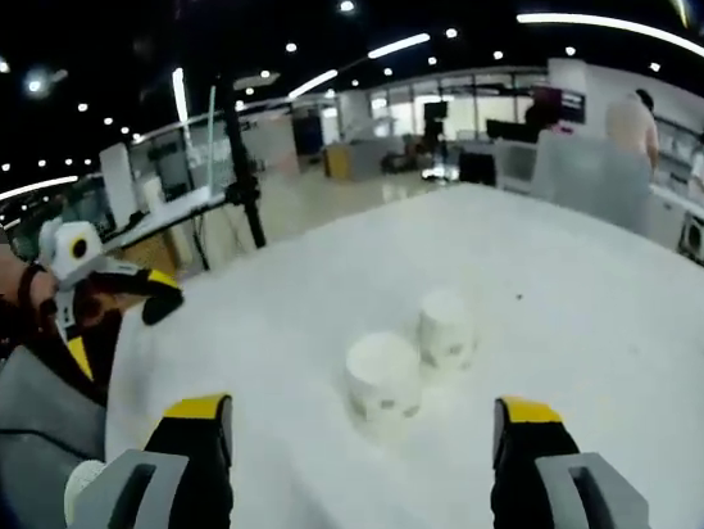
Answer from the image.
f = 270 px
How much more distant from the viewpoint is the surface at x=367, y=162 than the surface at x=290, y=437?
A. 697 cm B. 476 cm
Answer: B.
Under 30 cm from the camera, the surface at x=469, y=274?
A. No B. Yes
Answer: A.
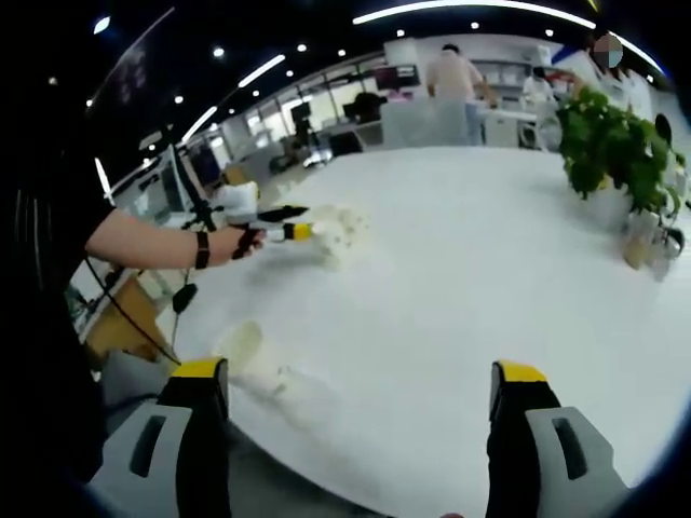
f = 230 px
How much more distant from the viewpoint is the surface at x=309, y=113 than the surface at x=436, y=110?
A. 197 cm B. 304 cm C. 468 cm D. 128 cm
Answer: B.
Under 1300 cm from the camera, the surface at x=274, y=128?
A. No B. Yes
Answer: B.
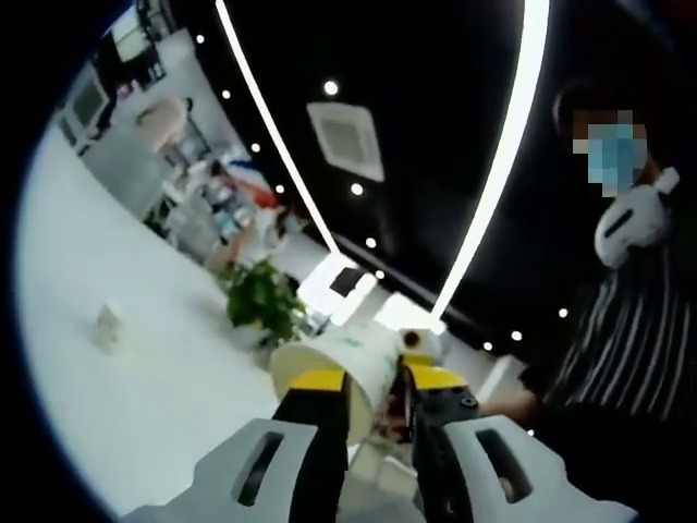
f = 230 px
How much more distant from the viewpoint is the surface at x=347, y=260 than the surface at x=373, y=159?
A. 368 cm B. 902 cm C. 1412 cm D. 576 cm
Answer: A.
Under 300 cm from the camera, the surface at x=317, y=298?
A. Yes B. No
Answer: B.
